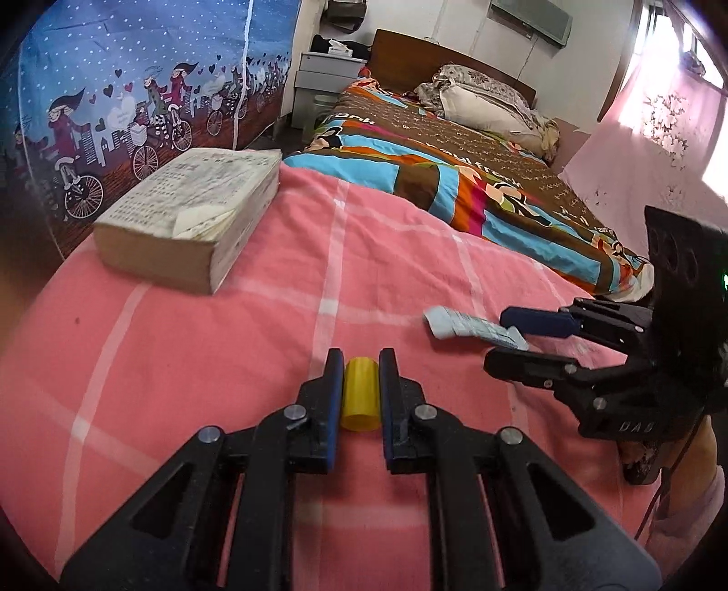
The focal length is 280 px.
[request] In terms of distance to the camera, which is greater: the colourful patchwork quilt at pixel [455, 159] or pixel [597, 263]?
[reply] colourful patchwork quilt at pixel [455, 159]
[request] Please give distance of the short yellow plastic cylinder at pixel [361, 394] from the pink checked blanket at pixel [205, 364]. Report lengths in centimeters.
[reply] 6.7
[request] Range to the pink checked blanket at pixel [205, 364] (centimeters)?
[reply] 10.4
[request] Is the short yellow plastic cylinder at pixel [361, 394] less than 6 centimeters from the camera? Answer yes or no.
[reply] no
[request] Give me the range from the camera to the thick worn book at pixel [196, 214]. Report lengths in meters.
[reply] 0.120
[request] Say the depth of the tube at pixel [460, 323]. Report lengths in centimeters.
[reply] 14.7
